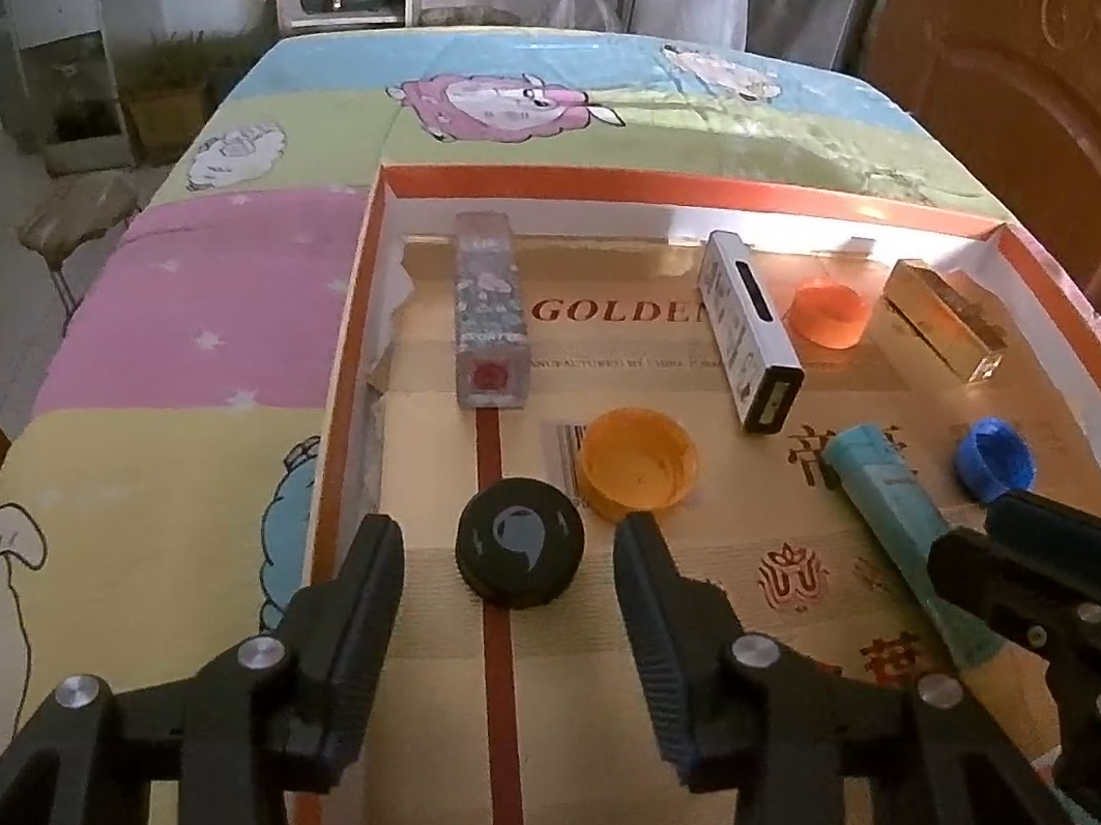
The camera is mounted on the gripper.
estimated width of the black round lid	2.8 cm
the shallow orange-rimmed cardboard tray at (511, 808) ↔ the stool at (80, 210) distance	115.7 cm
measured distance the black round lid at (522, 528) to the blue cap at (994, 458)	16.2 cm
the blue cap at (994, 458) range from camera	16.7 cm
